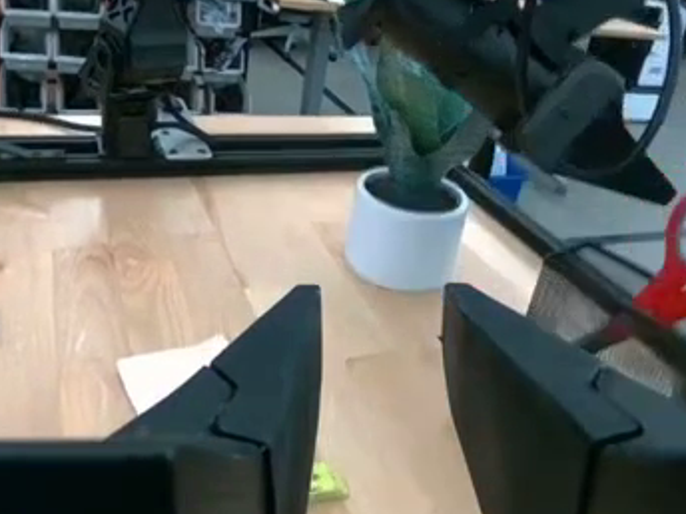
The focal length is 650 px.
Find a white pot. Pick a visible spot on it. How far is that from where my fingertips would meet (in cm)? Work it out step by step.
Where the fingertips would meet: at (378, 310), depth ~ 10.9 cm
White pot: at (399, 244), depth ~ 52.2 cm
Ahead = object depth - fingertip depth = 52.2 - 10.9 = 41.3 cm
Right of the fingertips ~ 5.7 cm
Down from the fingertips ~ 1.6 cm
Total distance = sqrt(ahead**2 + right**2 + down**2) = sqrt(41.3**2 + 5.7**2 + 1.6**2) = 41.7 cm
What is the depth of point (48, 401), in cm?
38.3
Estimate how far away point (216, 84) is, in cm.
233.6
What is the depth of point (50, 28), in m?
2.016
